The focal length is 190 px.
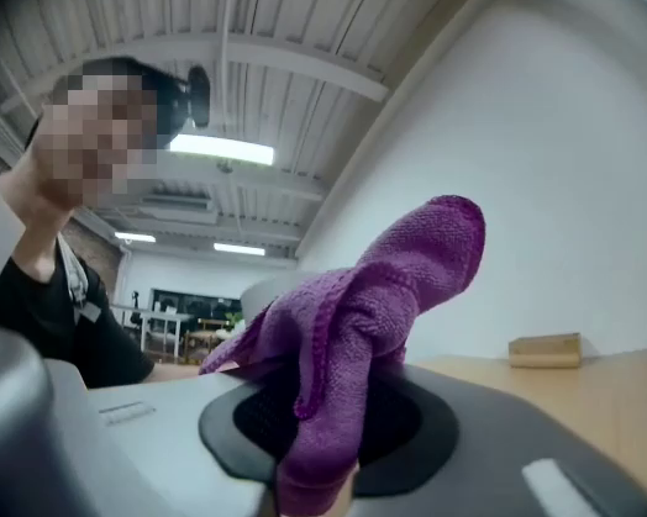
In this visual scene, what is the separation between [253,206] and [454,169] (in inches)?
135.93

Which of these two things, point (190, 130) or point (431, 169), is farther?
point (190, 130)

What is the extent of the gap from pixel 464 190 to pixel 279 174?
2410 mm

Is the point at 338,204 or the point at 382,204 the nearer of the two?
the point at 382,204

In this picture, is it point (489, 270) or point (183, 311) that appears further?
point (183, 311)

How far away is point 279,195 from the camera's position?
3184mm

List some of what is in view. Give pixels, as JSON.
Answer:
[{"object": "wooden block", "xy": [545, 351]}, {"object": "cloth", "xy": [366, 314]}]

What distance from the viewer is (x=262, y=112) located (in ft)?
5.454

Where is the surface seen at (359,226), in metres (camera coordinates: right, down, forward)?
(0.358, -0.320, 1.811)

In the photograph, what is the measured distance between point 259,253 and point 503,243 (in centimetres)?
469.7

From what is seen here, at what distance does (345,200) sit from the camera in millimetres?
2204

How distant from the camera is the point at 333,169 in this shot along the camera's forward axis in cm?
243.1

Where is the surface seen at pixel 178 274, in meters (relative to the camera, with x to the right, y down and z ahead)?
(-3.631, 0.374, 4.061)

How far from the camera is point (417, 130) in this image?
1056 mm

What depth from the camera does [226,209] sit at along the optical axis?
11.836 feet

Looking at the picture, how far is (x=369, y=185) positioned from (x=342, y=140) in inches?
31.97

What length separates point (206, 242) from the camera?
4.336 meters

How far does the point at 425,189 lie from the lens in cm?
102.1
